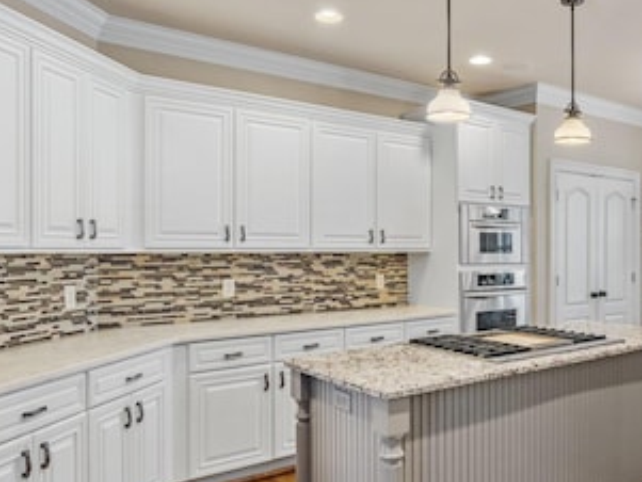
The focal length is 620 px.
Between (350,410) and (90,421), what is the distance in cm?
122

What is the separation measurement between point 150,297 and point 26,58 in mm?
1548

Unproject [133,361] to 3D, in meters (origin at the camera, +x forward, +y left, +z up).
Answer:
(3.18, 0.86, -0.58)

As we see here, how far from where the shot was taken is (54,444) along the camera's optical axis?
266 centimetres

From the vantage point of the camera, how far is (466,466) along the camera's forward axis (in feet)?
7.46

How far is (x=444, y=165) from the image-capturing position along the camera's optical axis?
4587mm

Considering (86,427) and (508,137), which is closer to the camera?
(86,427)

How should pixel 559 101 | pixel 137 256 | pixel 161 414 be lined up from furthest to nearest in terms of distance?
pixel 559 101 → pixel 137 256 → pixel 161 414

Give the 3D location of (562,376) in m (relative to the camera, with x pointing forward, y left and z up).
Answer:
(2.53, -1.05, -0.59)

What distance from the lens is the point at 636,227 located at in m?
5.66

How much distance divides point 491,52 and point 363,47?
871 millimetres

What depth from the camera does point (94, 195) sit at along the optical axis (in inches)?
134

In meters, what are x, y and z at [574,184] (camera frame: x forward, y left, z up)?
(5.15, -2.25, 0.50)

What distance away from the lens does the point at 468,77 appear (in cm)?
481

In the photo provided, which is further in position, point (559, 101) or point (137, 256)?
point (559, 101)

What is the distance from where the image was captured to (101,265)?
390 cm

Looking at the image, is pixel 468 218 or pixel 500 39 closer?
pixel 500 39

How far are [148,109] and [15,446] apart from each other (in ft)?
6.48

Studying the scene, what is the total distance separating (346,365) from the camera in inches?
94.7

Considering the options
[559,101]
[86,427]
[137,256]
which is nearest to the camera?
[86,427]

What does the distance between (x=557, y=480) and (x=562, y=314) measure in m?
2.79

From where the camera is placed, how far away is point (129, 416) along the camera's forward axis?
10.3 ft

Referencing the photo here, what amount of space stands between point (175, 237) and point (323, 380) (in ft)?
5.57
